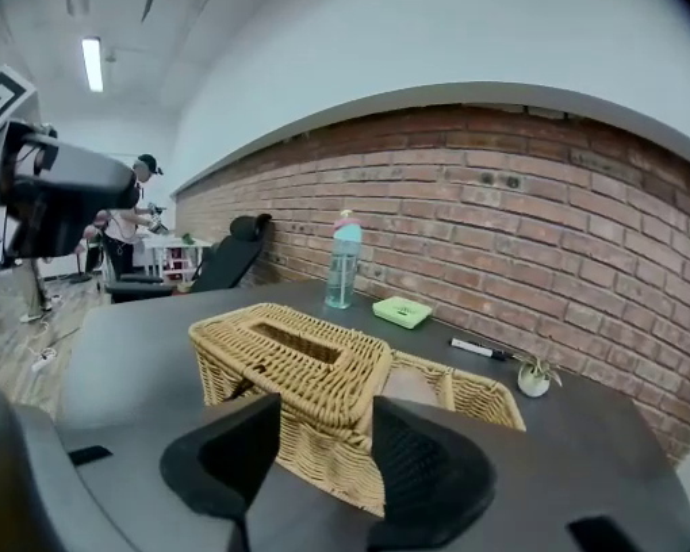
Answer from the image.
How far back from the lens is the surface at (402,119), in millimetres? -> approximately 642mm
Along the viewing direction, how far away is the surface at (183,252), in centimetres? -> approximately 157.3cm
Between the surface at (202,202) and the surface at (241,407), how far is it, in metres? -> approximately 2.585m
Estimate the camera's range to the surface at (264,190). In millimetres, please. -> approximately 1159mm
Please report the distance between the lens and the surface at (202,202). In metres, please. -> approximately 1.943m
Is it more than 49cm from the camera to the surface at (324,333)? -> no
